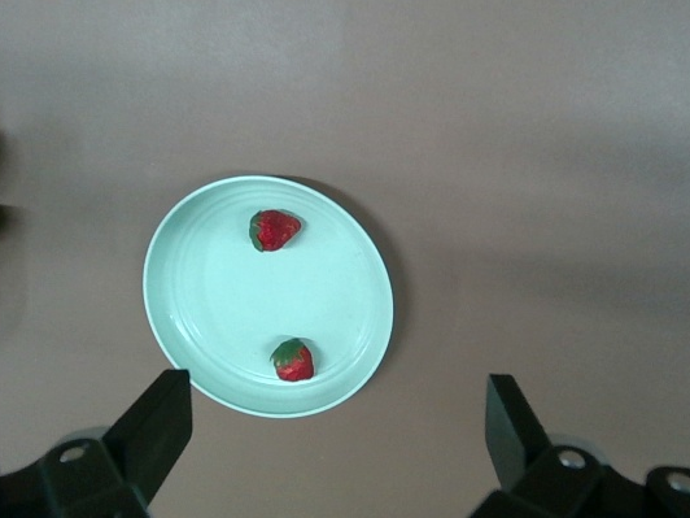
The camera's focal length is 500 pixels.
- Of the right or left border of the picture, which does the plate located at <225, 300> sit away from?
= right
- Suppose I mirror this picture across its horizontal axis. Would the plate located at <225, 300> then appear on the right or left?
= left
